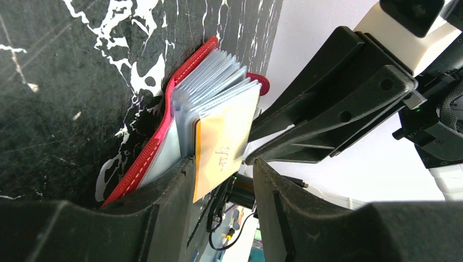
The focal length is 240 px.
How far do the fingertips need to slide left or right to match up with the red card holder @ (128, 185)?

About 1.6 in to the left, I think.

